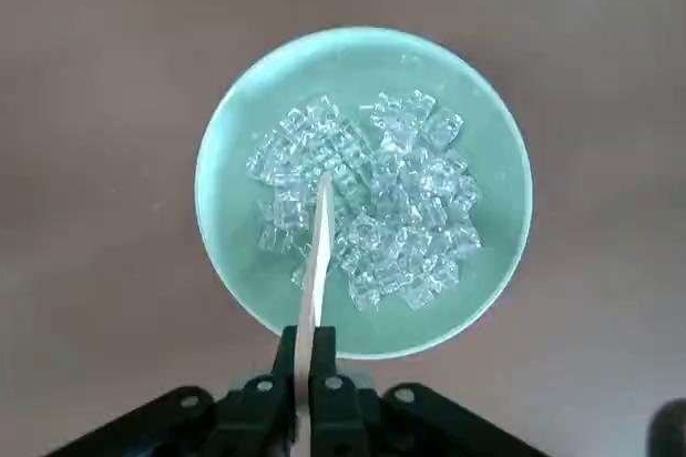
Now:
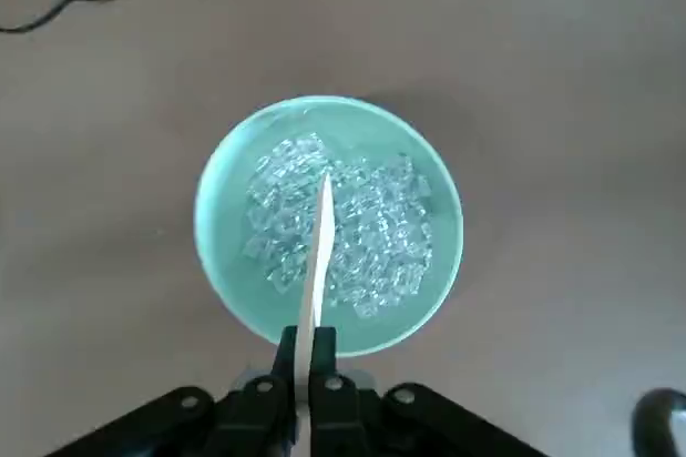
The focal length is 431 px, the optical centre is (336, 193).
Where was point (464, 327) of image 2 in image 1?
[507, 333]
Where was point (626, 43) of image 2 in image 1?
out of view
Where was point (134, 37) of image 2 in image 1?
out of view
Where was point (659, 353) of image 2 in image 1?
out of view
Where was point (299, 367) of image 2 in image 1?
on the gripper
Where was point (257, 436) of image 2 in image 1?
on the gripper
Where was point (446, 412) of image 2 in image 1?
on the gripper
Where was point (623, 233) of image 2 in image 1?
out of view
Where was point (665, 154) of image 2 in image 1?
out of view
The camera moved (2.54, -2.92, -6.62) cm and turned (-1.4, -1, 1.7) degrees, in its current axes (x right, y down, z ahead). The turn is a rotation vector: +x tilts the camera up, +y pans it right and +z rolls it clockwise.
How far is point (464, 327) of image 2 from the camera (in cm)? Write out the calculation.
In image 1: (507, 333)
Lens distortion: small
Without the rotation = (507, 333) rotated by (1.4, 1, -1.7) degrees = (518, 317)
Parallax in x = 518 - 464 = 54 px
Pixels from centre = 518 - 336 = 182 px
Depth = (focal length × move right - pixels from centre × move ahead) / parallax = (431 × 2.54 - 182 × (-6.62)) / 54 = (1094.74 - (-1204.84)) / 54 = 2299.58 / 54 = 42.6 cm
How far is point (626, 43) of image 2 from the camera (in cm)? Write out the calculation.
In image 1: out of view, so can't triangulate
Estimated depth ≈ 34.4 cm
